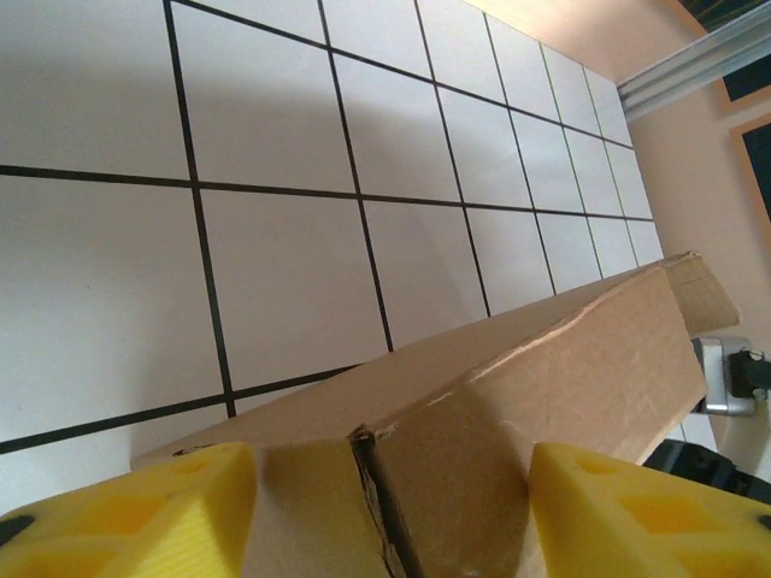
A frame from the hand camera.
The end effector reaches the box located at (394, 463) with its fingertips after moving 0.000 metres right, 0.014 metres up and 0.013 metres back.
